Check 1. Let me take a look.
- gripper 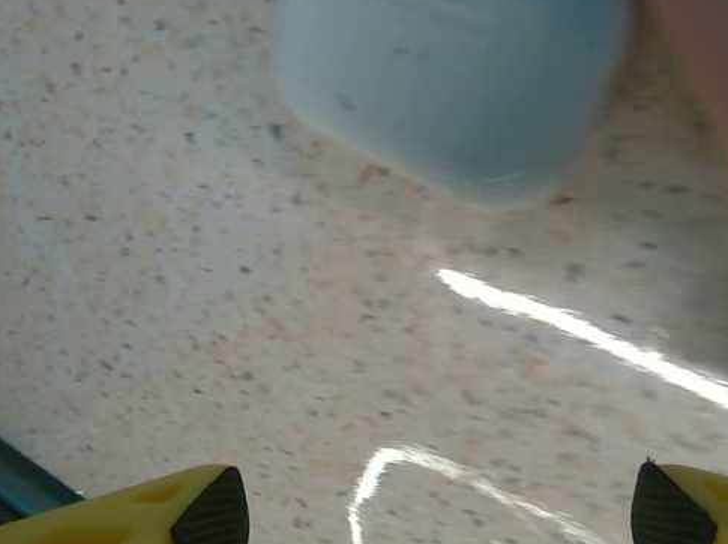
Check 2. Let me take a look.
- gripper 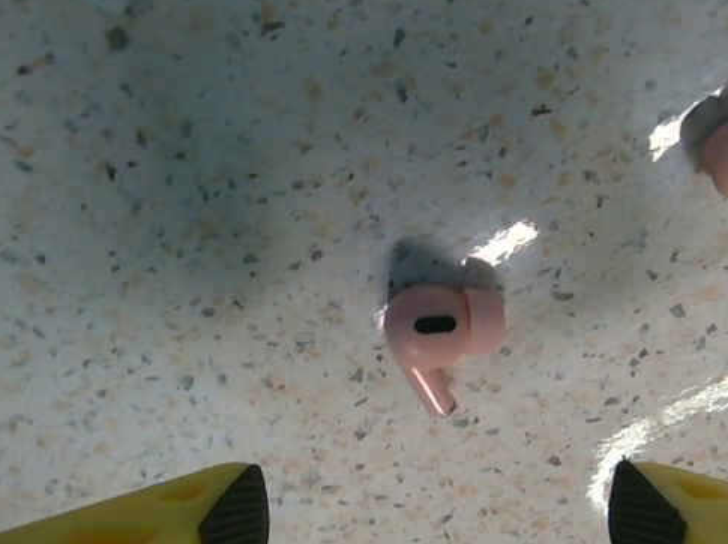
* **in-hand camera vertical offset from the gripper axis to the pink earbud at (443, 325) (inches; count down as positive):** -0.8
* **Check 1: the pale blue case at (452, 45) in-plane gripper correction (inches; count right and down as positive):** 0.1, -2.5
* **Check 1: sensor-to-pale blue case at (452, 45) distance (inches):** 3.4
